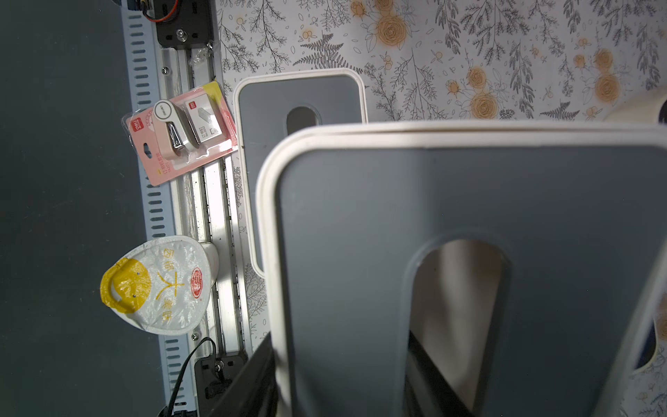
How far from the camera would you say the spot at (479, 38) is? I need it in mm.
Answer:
Approx. 346 millimetres
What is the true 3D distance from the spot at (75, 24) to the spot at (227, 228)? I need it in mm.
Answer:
Approx. 332 millimetres
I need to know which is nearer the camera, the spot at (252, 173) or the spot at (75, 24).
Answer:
The spot at (252, 173)
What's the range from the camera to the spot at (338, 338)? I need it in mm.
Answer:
Approx. 76 millimetres
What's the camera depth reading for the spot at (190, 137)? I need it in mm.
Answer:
Approx. 310 millimetres
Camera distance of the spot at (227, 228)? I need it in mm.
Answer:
Approx. 335 millimetres
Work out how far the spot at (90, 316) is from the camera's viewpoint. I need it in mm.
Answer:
Approx. 325 millimetres
